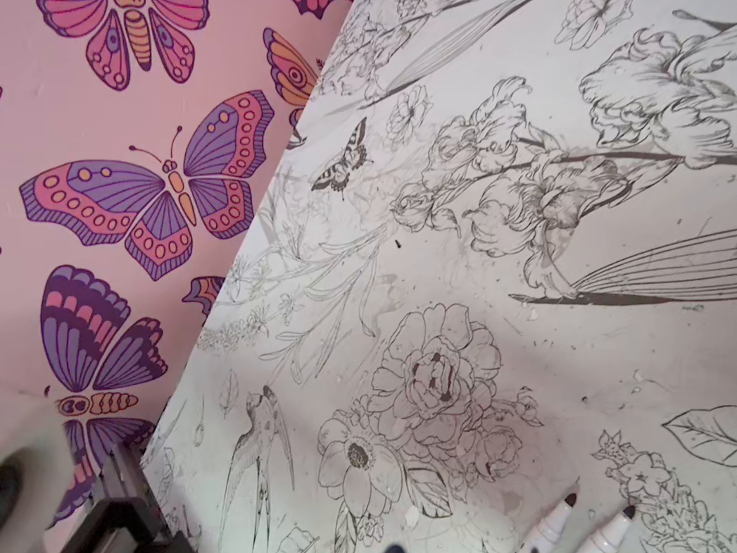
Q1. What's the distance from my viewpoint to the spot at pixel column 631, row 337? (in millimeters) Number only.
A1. 240

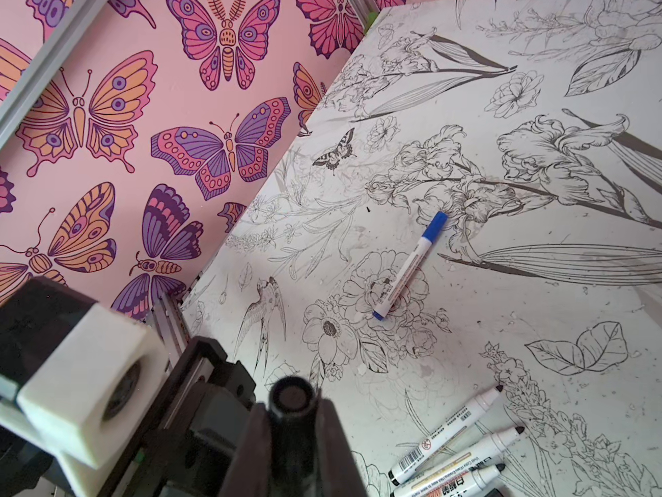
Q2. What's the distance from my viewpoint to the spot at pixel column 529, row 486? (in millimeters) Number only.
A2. 292

